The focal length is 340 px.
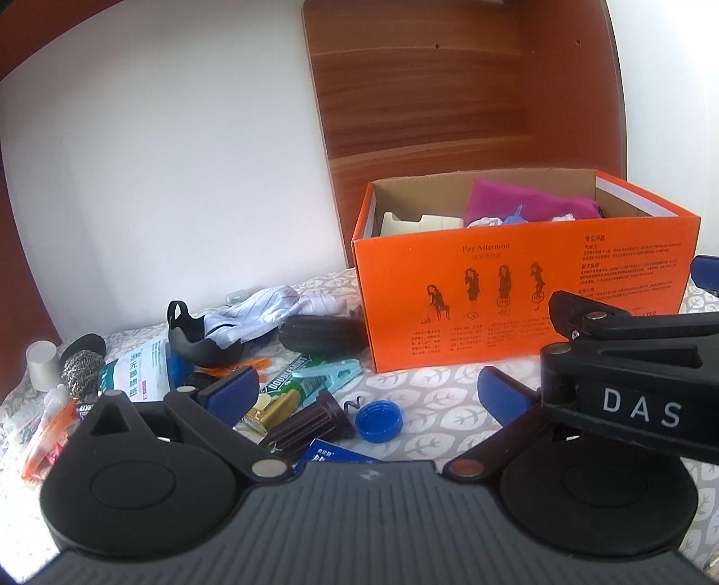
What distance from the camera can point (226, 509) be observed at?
0.161ft

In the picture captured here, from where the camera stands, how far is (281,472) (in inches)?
2.42

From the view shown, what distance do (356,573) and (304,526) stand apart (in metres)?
0.01

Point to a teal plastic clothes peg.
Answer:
[330,372]

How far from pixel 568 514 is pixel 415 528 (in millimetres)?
28

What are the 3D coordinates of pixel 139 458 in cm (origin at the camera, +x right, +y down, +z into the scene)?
(-5.2, 3.4, 5.5)

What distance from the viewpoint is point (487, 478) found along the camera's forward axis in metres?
0.06

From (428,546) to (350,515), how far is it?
0.048ft

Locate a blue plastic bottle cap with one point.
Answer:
(379, 420)

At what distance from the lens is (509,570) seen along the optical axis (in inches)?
1.46

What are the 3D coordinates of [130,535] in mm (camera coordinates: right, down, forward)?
(-42, 40, 36)

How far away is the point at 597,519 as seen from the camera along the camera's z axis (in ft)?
0.13

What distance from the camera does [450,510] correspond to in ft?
0.17

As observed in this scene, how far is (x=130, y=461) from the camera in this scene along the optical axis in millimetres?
54

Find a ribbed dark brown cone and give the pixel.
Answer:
(310, 422)

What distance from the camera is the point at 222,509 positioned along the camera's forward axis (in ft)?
0.16
